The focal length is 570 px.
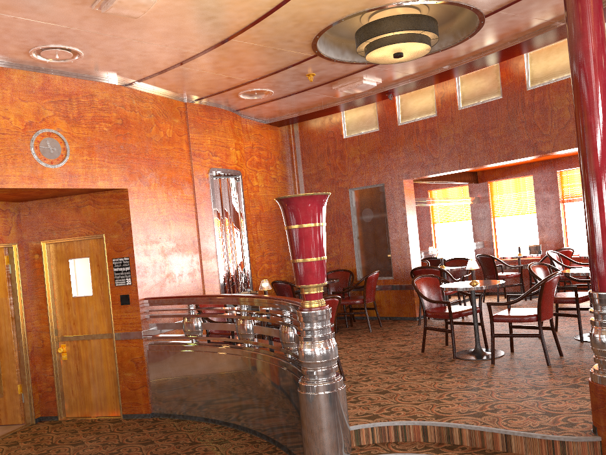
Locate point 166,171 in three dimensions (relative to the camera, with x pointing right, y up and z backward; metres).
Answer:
(-1.58, 0.65, -6.72)

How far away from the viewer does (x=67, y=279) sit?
21.1 feet

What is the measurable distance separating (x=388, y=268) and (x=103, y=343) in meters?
4.23

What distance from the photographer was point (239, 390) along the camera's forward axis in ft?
17.6

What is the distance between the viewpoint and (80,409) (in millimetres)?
6399

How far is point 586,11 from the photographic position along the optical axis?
3309 mm

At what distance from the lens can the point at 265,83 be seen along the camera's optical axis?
6849 mm

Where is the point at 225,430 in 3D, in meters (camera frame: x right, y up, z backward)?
(-0.73, -1.92, -5.41)

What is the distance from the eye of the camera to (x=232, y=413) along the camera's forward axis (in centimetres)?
546

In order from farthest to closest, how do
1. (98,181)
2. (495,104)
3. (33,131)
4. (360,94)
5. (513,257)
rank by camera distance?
(513,257) → (360,94) → (495,104) → (98,181) → (33,131)

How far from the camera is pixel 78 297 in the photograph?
639cm

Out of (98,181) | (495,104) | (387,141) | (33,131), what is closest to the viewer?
(33,131)

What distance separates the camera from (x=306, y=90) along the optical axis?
23.9 feet

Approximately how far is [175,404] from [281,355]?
1.83 meters

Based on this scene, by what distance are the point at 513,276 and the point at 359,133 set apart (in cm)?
339

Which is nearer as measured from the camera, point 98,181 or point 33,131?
point 33,131

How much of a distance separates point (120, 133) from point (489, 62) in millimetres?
4220

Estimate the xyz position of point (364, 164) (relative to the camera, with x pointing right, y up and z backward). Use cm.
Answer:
(94, 96, -878)

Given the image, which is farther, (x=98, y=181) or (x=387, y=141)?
(x=387, y=141)

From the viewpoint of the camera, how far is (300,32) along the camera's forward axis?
5.28m

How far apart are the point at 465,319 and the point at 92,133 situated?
17.5 ft

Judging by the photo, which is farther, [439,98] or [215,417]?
[439,98]

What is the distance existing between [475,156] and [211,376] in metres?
4.36
